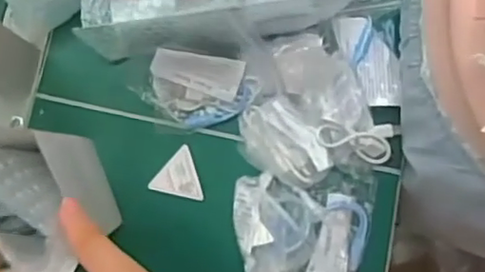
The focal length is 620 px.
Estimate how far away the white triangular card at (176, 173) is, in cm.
48.8
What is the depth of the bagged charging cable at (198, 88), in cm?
48.3
